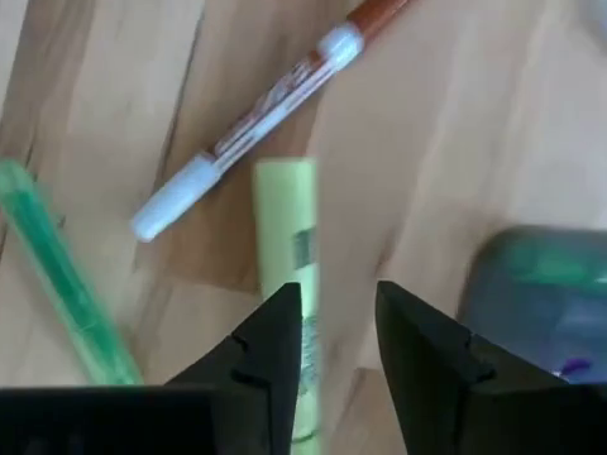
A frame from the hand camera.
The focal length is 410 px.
<question>With the green marker located at <103, 354> as the reference, is the orange marker located at <348, 38> down or up on screen?</question>
<answer>Up.</answer>
<question>Determine whether the green marker located at <103, 354> must be displaced right or left in the image frame to align with the gripper.</question>
<answer>Right.</answer>
<question>is the green marker located at <103, 354> left or right of the orange marker located at <348, 38> in this picture?</question>
<answer>Left.</answer>
